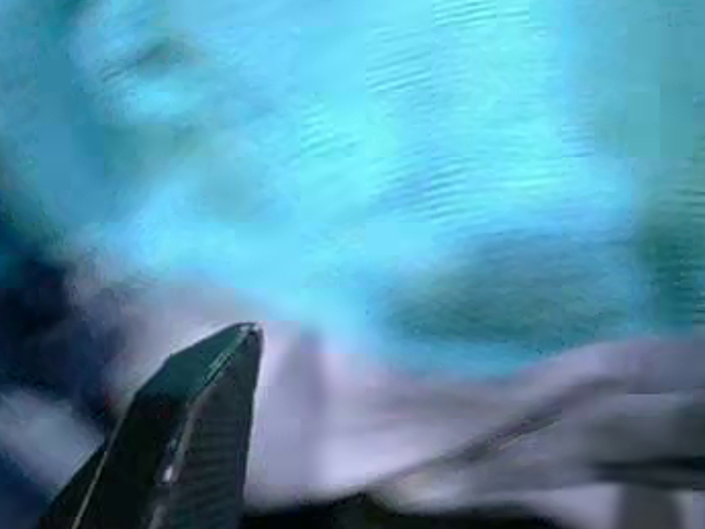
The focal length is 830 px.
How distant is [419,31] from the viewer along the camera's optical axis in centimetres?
16.6

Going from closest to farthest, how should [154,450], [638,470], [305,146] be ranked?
1. [154,450]
2. [638,470]
3. [305,146]

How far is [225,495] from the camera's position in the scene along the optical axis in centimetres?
9.8

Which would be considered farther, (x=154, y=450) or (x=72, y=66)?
(x=72, y=66)

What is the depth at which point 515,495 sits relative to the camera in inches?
5.55

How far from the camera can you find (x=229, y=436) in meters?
0.10

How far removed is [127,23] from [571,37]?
101 millimetres

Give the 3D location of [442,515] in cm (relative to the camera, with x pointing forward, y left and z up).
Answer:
(14.4, -1.6, -4.4)

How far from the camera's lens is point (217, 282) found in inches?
6.92

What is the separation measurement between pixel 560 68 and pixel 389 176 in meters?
0.04

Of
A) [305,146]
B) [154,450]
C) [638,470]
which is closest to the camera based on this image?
[154,450]

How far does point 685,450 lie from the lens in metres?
0.13

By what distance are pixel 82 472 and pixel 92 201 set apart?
11.0cm

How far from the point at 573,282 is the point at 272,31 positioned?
0.281 feet

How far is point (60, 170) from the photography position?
0.18 metres

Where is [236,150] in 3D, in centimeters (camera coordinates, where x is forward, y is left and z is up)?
(18.4, 2.5, 2.5)

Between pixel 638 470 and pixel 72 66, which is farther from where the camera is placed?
pixel 72 66

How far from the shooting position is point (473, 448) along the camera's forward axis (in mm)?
145

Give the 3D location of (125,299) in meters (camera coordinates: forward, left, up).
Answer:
(0.176, 0.046, -0.007)

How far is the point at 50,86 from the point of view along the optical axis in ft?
0.60

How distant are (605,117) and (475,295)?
4.1 centimetres

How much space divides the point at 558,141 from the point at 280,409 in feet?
0.23
